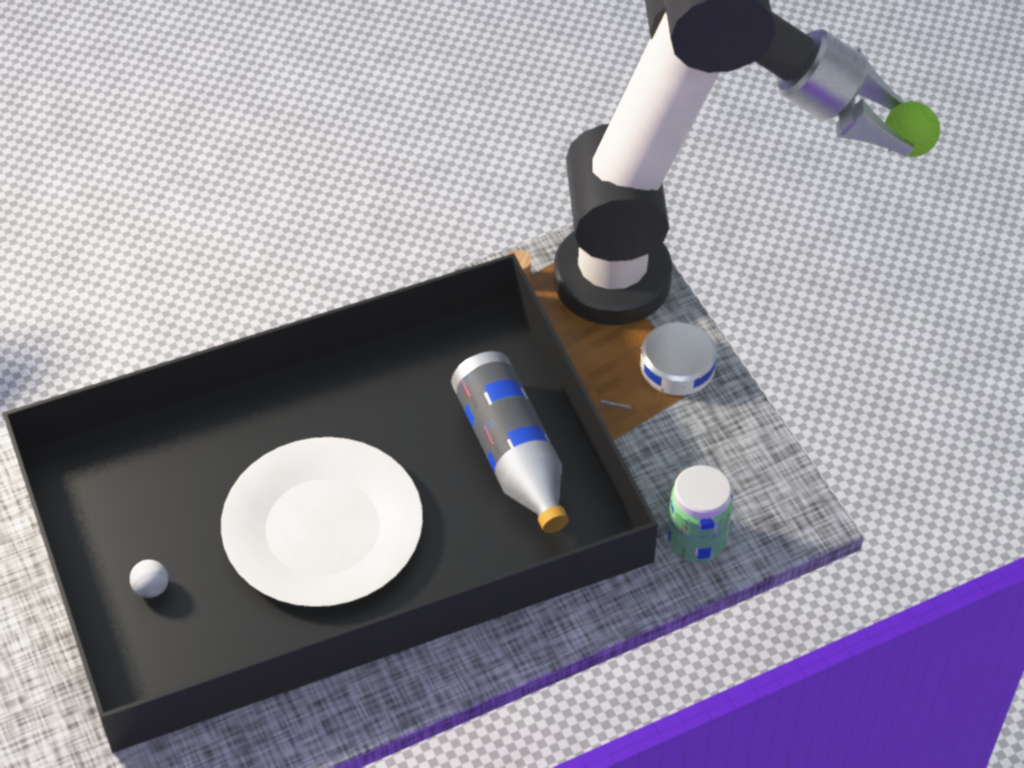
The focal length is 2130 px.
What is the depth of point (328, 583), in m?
2.25
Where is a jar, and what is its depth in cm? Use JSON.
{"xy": [700, 514], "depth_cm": 220.2}
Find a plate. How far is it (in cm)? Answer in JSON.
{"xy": [321, 521], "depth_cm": 230.3}
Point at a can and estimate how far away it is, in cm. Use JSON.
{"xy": [678, 358], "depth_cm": 239.9}
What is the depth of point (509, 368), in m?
2.36
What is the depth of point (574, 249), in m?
2.50
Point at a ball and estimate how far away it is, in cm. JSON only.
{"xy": [149, 578], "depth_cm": 222.3}
